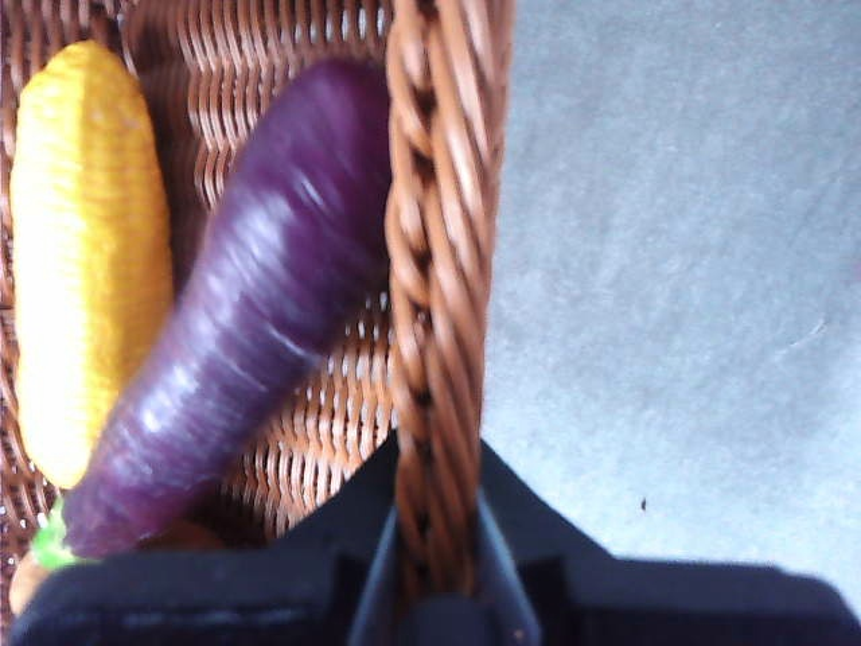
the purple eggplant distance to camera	0.126 metres.
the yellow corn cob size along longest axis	0.115 metres.
